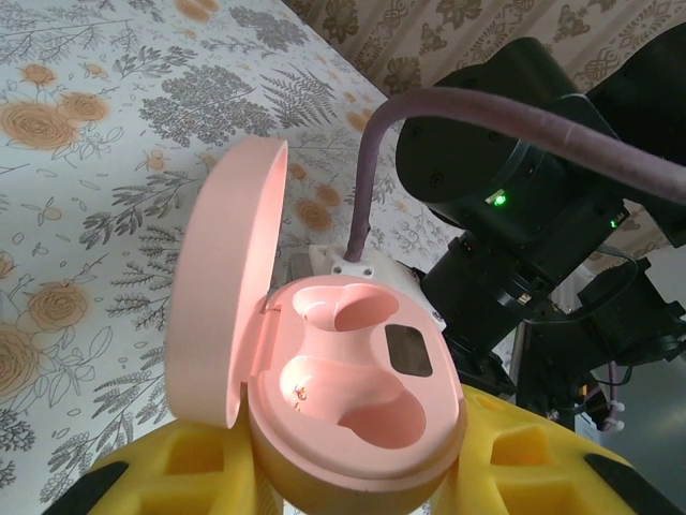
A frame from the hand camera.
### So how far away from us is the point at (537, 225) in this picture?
17.9 centimetres.

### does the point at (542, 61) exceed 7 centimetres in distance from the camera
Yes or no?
Yes.

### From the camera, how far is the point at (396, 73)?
70.0 centimetres.

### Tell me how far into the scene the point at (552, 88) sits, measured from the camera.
13.6 centimetres.

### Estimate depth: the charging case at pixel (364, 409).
7.6 centimetres.

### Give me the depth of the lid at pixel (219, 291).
5.6 centimetres.

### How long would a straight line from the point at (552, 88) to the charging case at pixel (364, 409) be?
12.1 centimetres.

